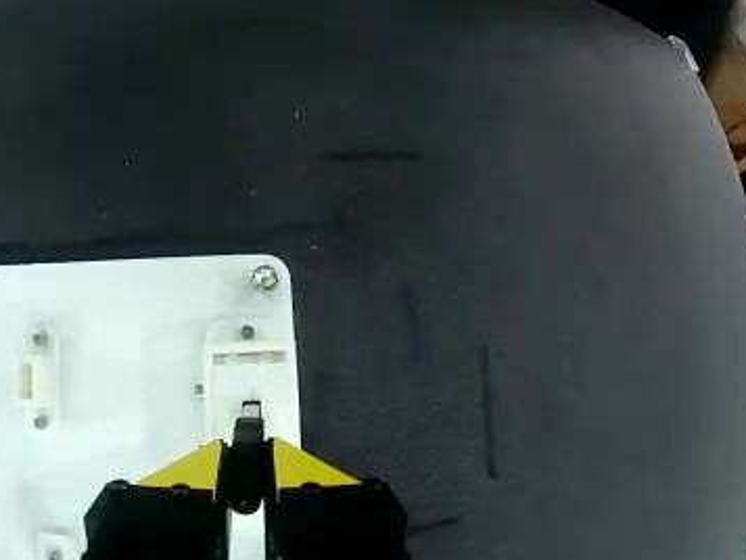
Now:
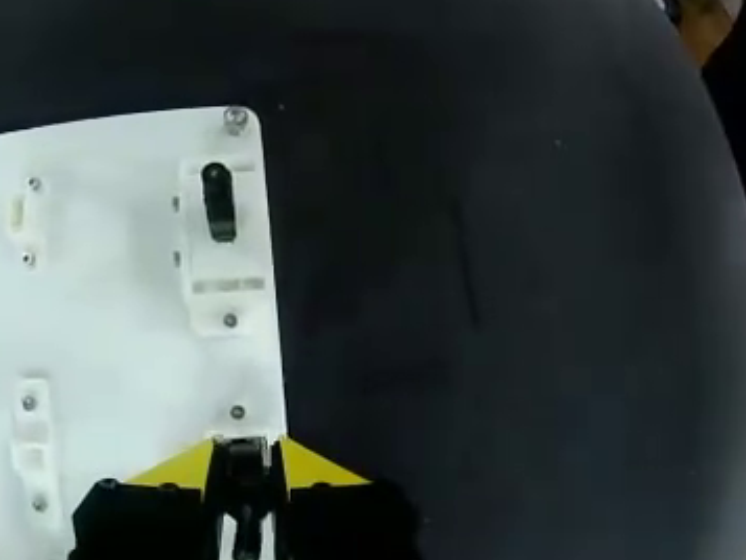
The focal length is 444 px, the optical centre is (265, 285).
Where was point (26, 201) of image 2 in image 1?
[34, 367]
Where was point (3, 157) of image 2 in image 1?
[5, 296]
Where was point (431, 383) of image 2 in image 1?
[446, 540]
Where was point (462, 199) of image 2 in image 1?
[496, 353]
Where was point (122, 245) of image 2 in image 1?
[141, 416]
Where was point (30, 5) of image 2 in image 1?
[27, 91]
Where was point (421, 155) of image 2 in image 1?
[458, 306]
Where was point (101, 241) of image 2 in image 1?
[119, 410]
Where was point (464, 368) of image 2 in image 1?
[479, 523]
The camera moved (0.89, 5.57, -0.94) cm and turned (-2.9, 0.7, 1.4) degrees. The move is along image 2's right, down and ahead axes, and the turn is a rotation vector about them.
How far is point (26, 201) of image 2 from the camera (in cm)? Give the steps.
Same point in image 1: (34, 367)
Lens distortion: too large to triangulate
Depth ≈ 14.8 cm
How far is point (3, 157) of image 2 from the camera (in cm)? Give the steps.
Same point in image 1: (5, 296)
Lens distortion: too large to triangulate
Depth ≈ 16.5 cm
